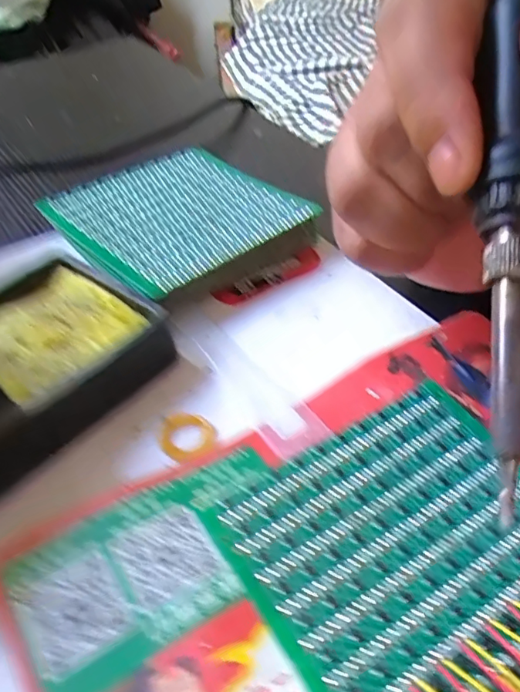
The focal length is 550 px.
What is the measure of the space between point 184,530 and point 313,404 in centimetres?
6.5

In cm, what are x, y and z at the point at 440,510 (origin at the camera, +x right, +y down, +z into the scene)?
(5.4, 4.9, 15.8)

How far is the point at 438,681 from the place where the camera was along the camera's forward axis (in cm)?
12.5

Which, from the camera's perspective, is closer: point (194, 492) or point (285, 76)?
point (194, 492)

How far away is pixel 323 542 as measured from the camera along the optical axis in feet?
0.497

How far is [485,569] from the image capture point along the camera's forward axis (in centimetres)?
14.5

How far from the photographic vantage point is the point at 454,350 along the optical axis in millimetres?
212

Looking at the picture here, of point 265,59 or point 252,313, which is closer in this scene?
point 252,313

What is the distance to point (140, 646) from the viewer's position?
136 millimetres

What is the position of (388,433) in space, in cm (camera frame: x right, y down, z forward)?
(4.3, 2.9, 17.8)

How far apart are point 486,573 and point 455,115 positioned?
0.118m

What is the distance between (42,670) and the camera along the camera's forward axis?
13.4 centimetres

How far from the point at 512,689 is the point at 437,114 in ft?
0.452

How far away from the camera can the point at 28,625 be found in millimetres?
140

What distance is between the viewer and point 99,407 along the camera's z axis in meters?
0.197

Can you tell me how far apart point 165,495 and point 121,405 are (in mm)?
50

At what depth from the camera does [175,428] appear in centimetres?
19.2

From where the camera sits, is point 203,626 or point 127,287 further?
point 127,287

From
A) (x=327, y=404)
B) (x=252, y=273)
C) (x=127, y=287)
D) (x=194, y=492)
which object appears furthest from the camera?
(x=252, y=273)

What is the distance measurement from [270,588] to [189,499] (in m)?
0.038

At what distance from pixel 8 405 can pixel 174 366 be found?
2.49 inches

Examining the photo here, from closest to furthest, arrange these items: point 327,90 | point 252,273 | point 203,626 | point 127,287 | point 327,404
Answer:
point 203,626 < point 327,404 < point 127,287 < point 252,273 < point 327,90

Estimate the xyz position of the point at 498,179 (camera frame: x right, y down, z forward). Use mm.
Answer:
(55, -38, 126)
